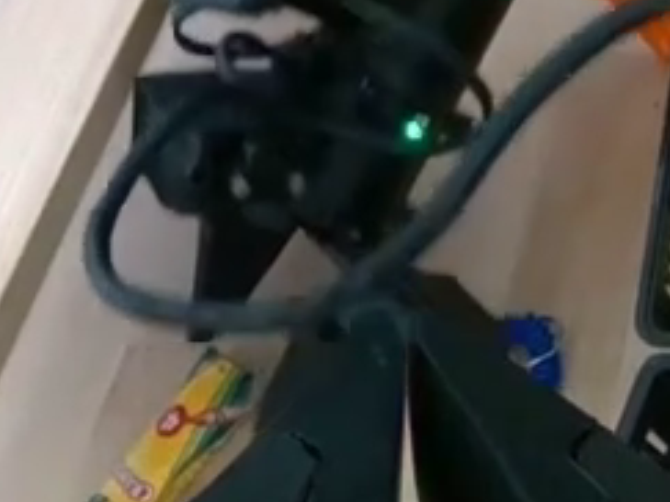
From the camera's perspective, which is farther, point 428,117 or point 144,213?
point 144,213

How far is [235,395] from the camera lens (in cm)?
39.1

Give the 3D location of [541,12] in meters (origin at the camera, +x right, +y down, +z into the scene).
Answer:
(0.095, -0.110, 0.406)

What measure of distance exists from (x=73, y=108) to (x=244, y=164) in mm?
60

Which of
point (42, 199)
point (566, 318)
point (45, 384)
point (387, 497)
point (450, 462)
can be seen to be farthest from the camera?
point (45, 384)

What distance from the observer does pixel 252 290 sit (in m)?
0.40

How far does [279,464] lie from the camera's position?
6.9cm

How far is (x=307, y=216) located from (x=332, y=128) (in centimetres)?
3.5

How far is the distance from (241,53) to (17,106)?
0.275ft

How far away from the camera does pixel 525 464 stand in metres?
0.07

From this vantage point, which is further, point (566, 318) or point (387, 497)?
point (566, 318)

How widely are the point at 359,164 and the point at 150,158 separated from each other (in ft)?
0.24

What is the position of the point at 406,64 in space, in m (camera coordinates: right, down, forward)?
(0.024, -0.063, 0.297)

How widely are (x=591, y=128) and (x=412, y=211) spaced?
8.8 cm

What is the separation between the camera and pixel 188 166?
298 millimetres

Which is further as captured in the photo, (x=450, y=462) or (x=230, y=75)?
(x=230, y=75)

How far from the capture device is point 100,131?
292 mm

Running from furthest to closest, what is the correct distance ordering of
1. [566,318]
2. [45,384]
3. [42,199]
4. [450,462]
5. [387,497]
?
[45,384] → [566,318] → [42,199] → [450,462] → [387,497]

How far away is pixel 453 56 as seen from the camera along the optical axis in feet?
0.98

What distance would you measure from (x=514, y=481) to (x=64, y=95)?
26.3 centimetres

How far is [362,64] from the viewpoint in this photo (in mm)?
297

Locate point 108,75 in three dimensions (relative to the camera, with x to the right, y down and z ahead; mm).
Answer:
(-76, -59, 293)

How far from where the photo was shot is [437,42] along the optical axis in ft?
0.96
